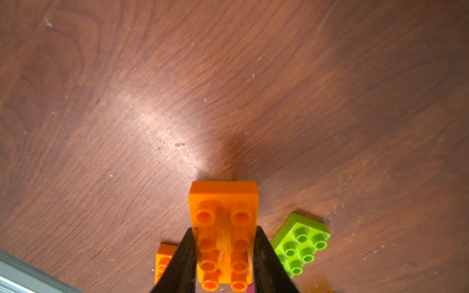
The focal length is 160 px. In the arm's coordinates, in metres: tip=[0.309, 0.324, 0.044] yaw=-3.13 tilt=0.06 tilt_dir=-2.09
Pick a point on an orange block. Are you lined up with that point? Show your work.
Orange block: pixel (223, 204)
Spot straight below the gripper: (228, 237)
Error right in the picture ~ -0.003 m
Error up in the picture ~ 0.028 m
Picture right, in the arm's axes = (cos(yaw), sin(yaw)) = (cos(-3.13), sin(-3.13)) = (-1.000, -0.012)
Picture up, in the arm's axes = (-sin(yaw), cos(yaw)) = (0.012, -1.000)
Move = error right * picture right + error up * picture up = -0.003 * (-1.000, -0.012) + 0.028 * (0.012, -1.000) = (0.003, -0.028) m
Goal = tip + move = (0.309, 0.324) + (0.003, -0.028) = (0.312, 0.296) m
Length of the move = sqrt(0.003**2 + (-0.028)**2) = 0.028 m
Lined up (within 0.02 m)? 0.028 >= 0.02, so no
